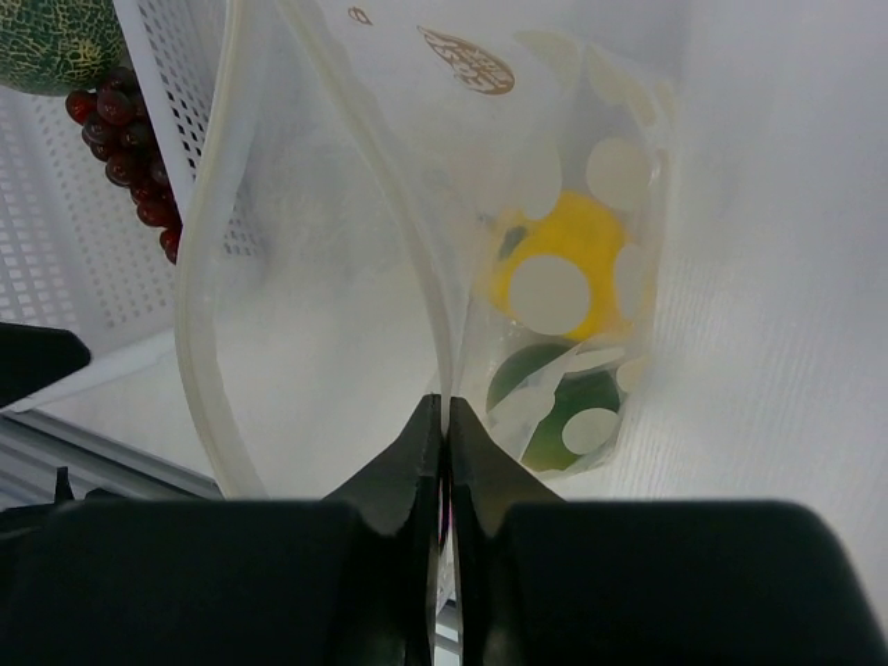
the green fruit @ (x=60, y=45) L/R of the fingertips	left
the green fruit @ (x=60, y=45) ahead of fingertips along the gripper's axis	0.282 meters
